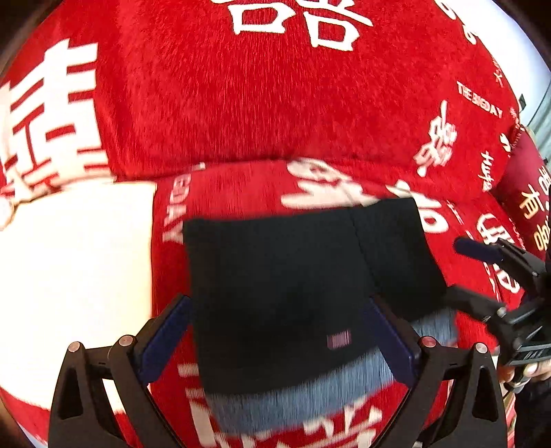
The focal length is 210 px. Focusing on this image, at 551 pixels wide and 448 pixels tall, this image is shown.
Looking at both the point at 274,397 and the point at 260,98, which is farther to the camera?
the point at 260,98

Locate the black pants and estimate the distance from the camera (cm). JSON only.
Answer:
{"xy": [275, 269], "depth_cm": 18.4}

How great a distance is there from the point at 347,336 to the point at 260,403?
8.9cm

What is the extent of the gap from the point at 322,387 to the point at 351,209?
0.183 meters

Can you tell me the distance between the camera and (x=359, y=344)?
152 mm

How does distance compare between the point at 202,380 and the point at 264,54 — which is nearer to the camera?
the point at 202,380

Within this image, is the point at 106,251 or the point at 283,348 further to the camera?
the point at 106,251

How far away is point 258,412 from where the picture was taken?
11.5 centimetres

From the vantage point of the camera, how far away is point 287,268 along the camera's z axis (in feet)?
0.608

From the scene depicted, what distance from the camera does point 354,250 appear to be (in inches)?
7.97

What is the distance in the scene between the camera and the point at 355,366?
0.454ft

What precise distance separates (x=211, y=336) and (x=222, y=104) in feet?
0.928

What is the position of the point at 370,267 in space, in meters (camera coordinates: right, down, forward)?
(0.093, 0.032, 0.194)

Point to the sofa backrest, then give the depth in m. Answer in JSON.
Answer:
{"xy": [240, 103], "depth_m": 0.255}

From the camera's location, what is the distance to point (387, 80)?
25.8 centimetres

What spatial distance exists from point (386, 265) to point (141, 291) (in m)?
0.275

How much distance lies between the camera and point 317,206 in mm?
317

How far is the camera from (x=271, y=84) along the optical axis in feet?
0.795

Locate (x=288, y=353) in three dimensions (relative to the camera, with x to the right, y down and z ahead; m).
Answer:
(0.010, 0.091, 0.146)

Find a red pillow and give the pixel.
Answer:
(527, 186)
